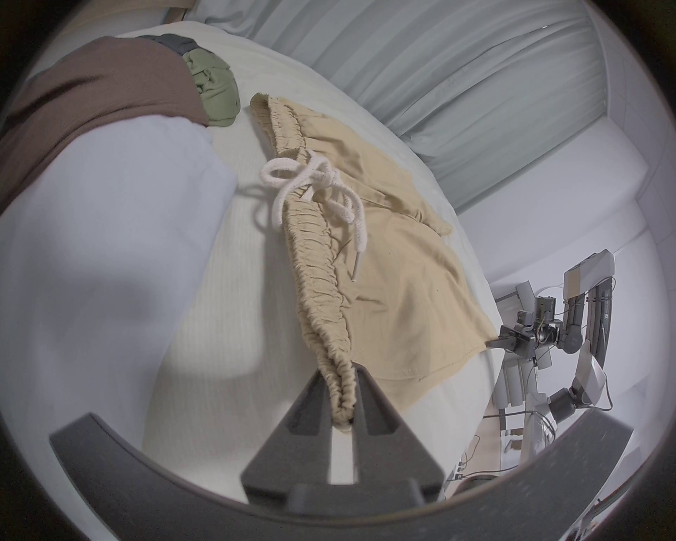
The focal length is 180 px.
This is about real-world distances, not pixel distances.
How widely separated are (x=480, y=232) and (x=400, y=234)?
2095mm

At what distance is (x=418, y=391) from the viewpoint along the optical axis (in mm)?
142

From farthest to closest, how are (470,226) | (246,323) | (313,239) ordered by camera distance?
(470,226), (313,239), (246,323)

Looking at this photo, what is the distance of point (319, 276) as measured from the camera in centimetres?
10.4

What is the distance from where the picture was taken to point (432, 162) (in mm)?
1291

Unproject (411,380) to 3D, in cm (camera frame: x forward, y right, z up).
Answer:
(14.1, 6.5, -9.7)

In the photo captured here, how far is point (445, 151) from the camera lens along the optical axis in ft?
3.854

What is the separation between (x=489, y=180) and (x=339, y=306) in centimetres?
224.4

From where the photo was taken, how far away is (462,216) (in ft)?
5.922

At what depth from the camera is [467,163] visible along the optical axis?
4.164 feet

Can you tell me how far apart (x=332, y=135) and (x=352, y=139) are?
35 mm

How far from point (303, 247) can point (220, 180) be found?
7.5 cm

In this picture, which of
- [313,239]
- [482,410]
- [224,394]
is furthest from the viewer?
[482,410]

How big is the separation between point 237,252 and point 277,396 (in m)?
0.088

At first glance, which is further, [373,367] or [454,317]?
[454,317]

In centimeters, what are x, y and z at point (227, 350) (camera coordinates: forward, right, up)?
(7.9, -5.6, -4.0)

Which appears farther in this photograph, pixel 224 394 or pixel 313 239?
pixel 313 239

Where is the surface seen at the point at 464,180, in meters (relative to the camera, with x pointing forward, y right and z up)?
(1.457, 1.248, 0.892)

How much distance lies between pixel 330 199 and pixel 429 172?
1.418 meters

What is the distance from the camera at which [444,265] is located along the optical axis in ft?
0.968

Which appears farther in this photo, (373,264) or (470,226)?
(470,226)

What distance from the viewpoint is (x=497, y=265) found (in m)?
1.558

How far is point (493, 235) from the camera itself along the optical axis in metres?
1.564
